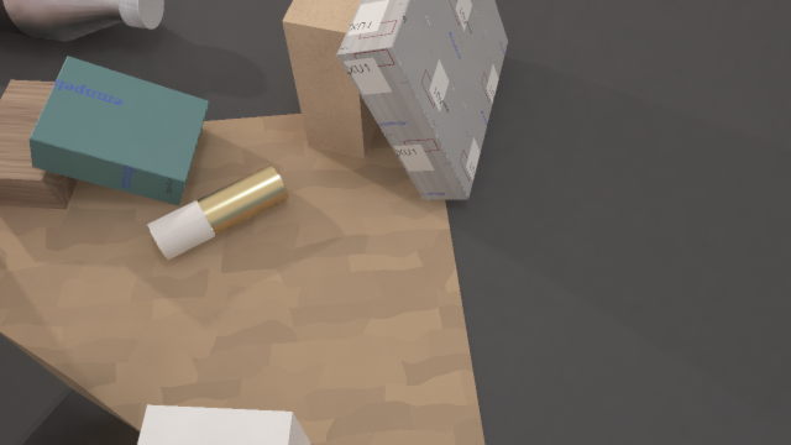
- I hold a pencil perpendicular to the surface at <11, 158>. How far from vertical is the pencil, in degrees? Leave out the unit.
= 0
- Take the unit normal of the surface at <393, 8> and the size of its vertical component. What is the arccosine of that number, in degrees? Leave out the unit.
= 23
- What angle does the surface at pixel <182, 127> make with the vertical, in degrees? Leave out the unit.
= 66
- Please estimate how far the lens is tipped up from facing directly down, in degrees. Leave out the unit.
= 31
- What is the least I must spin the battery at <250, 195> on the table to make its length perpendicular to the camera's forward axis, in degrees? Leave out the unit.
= 32
